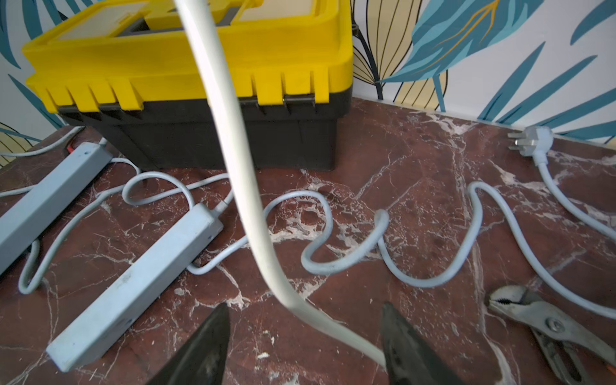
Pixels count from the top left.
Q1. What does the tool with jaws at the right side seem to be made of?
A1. It looks like it's made mostly of metal.

Q2. nearest to the jaws — the yellow-and-black toolbox @ (186, 66) or the grey plug @ (536, 138)?
A2. the yellow-and-black toolbox

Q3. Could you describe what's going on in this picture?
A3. A yellow and black toolbox sits at the back of a dark reddish-brown, marble-patterned surface, in front of a backdrop with a leafy design. Pale power strips and their winding cords are spread out around it, with a plug and a metal clamp-like tool on the right. A blurry white cable hangs down close to the camera, with dark gripper fingers at the bottom edge.

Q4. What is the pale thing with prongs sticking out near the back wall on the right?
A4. It's an electrical plug on the end of a cord.

